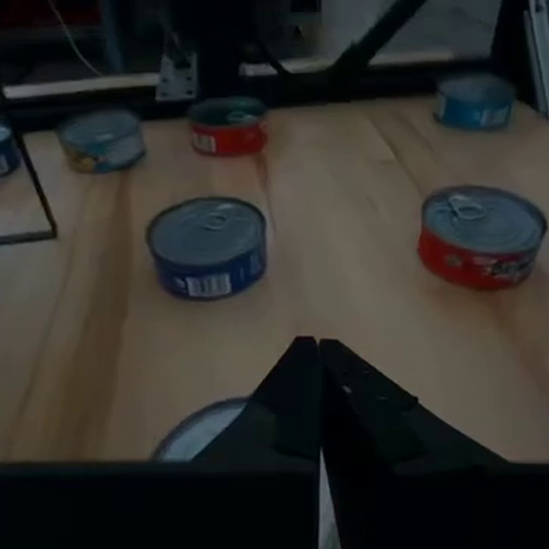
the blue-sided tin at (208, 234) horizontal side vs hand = left
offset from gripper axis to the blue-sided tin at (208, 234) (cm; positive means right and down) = (-6.2, 3.4)
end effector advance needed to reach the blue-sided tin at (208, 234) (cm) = 24.1
